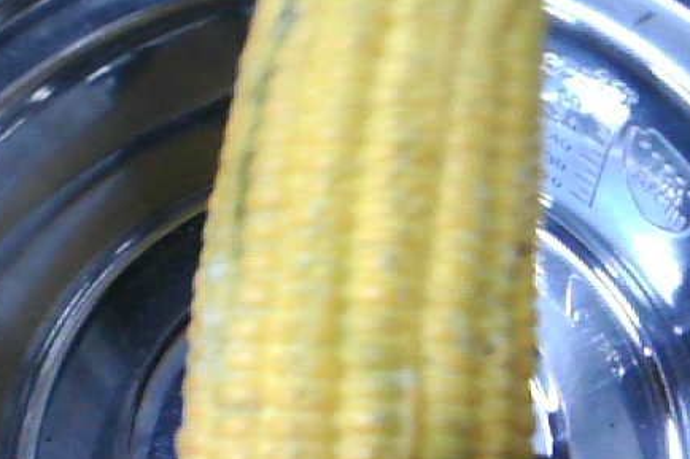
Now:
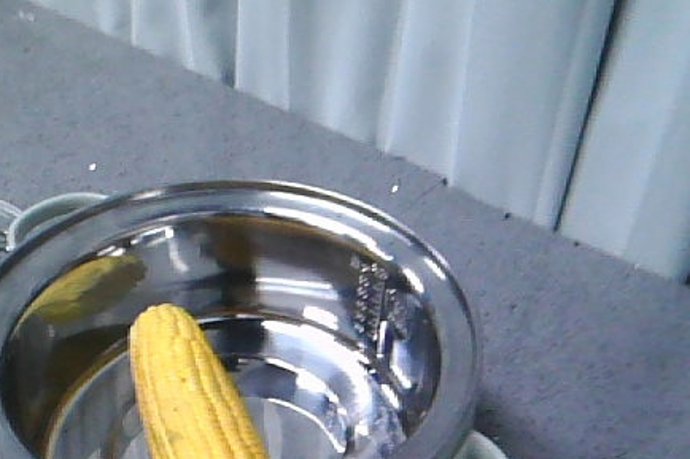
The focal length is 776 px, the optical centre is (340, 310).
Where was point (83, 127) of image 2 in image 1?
out of view
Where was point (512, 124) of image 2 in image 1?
out of view
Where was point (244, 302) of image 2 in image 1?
hidden
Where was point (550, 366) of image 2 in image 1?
out of view
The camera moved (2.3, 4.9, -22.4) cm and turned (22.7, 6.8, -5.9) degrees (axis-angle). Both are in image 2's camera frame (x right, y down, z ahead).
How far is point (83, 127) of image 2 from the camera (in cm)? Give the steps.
Match in image 1: out of view, so can't triangulate
Depth ≈ 74.7 cm
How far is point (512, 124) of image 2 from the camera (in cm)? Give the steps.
Match in image 1: out of view, so can't triangulate
Depth ≈ 64.2 cm
